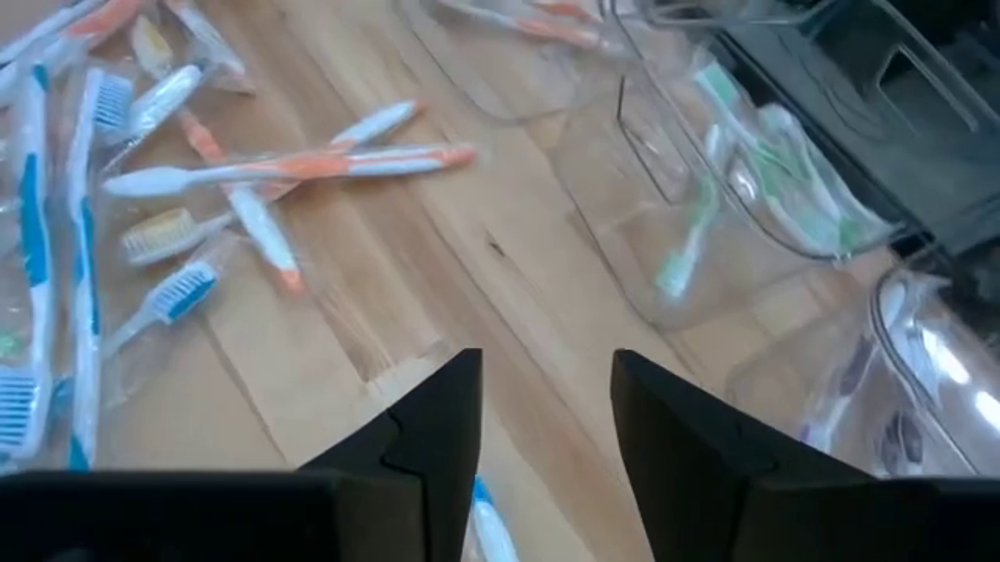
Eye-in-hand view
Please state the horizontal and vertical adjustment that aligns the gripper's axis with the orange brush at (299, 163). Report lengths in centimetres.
Move 11.3 centimetres to the left and 2.3 centimetres up.

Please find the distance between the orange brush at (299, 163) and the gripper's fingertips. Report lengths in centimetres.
The gap is 20.3 centimetres.

